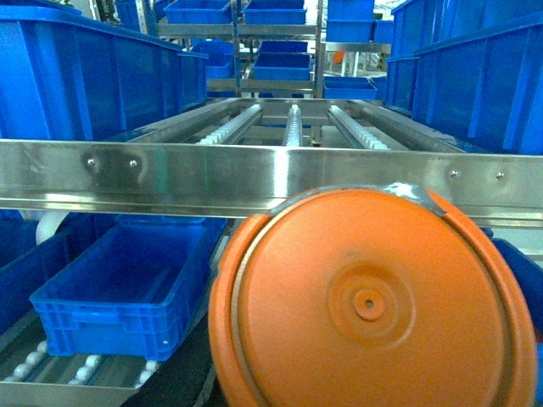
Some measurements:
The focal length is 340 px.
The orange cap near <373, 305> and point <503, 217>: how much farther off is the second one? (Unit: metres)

Point <503, 217> sits deeper in the scene than the orange cap near <373, 305>, by 0.370 m.

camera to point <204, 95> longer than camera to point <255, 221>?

Yes

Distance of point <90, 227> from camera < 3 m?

Yes

